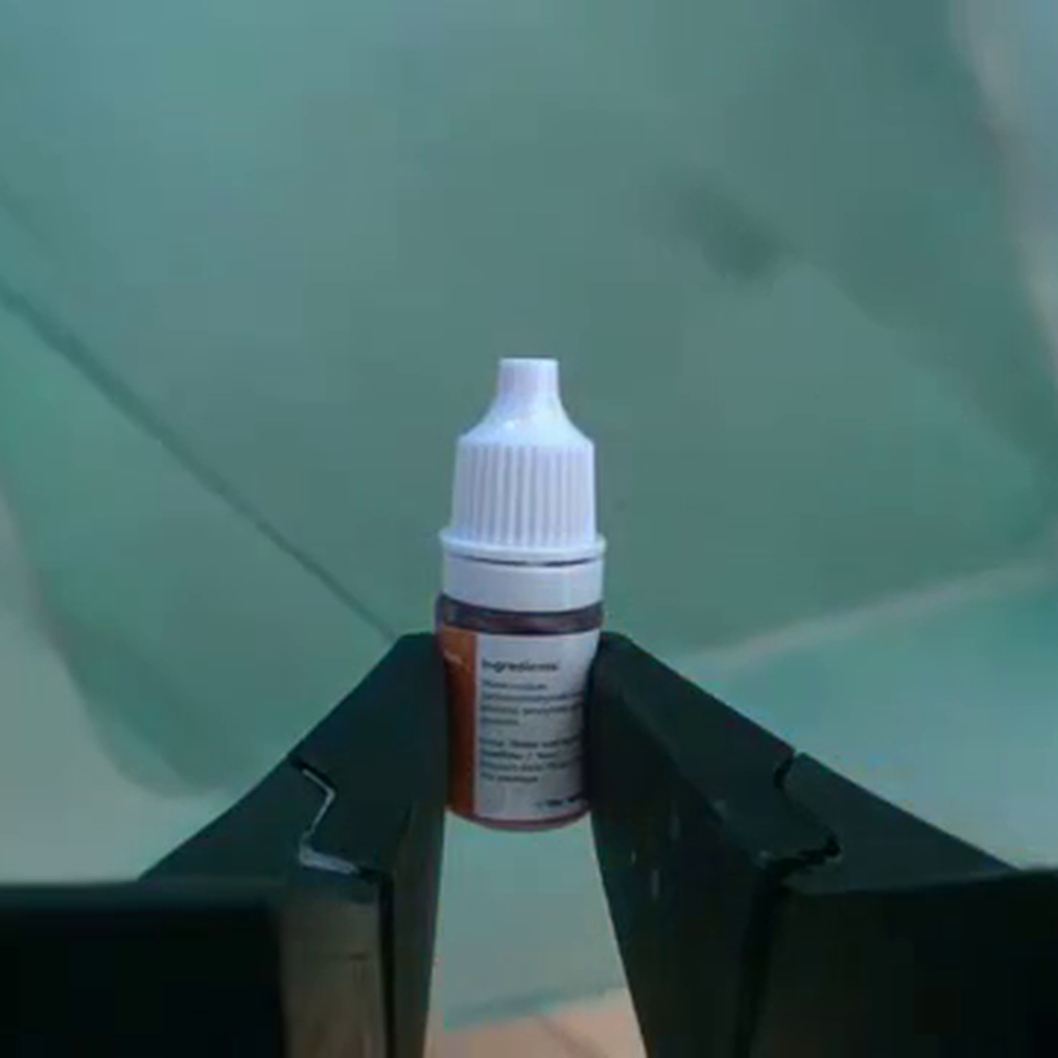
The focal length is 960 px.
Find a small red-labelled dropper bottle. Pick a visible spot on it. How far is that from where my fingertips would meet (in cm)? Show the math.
Where the fingertips would meet: at (533, 693), depth: about 10.9 cm
Small red-labelled dropper bottle: at (518, 603), depth: about 9.5 cm
Ahead = object depth - fingertip depth = 9.5 - 10.9 = -1.4 cm
Right of the fingertips: about -0.3 cm
Down from the fingertips: about -1.1 cm
Distance = sqrt(ahead^2 + right^2 + down^2) = sqrt((-1.4)^2 + (-0.3)^2 + (-1.1)^2) = 1.8 cm
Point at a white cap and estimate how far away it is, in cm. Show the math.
Position in the image: (524, 454)
Edges: (523, 360), (523, 562)
Span in pixels = 562 - 360 = 202 px
Physical span: about 2.2 cm
Distance = focal length * physical span / span in pixels = 960 * 2.2 / 202 = 10.5 cm
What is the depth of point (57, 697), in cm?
17.2
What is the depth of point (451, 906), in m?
0.167
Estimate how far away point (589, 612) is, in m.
0.098
